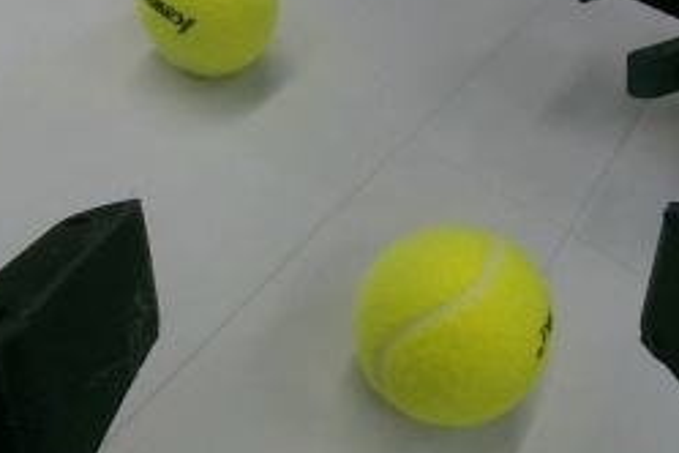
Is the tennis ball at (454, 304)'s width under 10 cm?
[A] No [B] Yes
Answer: B
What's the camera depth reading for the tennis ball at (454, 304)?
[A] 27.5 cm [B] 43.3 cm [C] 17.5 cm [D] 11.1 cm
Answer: C
